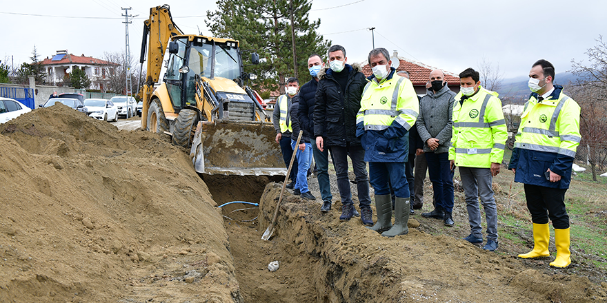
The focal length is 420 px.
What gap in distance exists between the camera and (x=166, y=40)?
36.9 ft

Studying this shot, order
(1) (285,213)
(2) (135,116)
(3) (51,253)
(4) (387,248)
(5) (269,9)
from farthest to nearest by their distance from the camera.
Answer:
(2) (135,116) → (5) (269,9) → (1) (285,213) → (4) (387,248) → (3) (51,253)

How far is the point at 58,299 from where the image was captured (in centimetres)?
254

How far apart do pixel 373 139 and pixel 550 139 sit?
1.63 metres

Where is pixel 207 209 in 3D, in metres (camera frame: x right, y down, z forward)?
(-1.35, 0.82, 5.96)

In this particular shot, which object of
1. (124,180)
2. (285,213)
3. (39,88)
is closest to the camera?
(124,180)

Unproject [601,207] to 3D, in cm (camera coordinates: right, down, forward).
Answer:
(599, 113, 852)

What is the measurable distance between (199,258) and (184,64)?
680cm

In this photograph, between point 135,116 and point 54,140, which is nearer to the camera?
point 54,140

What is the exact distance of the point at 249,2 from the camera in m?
23.6

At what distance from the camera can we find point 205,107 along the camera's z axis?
359 inches

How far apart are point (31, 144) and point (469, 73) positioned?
6.81 meters

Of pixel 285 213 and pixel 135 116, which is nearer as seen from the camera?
pixel 285 213

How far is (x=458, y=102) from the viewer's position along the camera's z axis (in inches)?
190

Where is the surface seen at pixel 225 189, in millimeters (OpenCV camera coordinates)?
(-1530, 741, 8352)

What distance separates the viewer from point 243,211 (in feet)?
26.1

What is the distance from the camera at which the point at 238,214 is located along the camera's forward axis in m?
7.84

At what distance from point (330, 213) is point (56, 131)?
5.55 m

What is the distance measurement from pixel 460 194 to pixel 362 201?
387 cm

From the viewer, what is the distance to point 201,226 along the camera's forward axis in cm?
480

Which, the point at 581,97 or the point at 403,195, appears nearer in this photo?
the point at 403,195

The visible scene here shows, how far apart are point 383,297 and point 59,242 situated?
2460 millimetres

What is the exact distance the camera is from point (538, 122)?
4.02 m
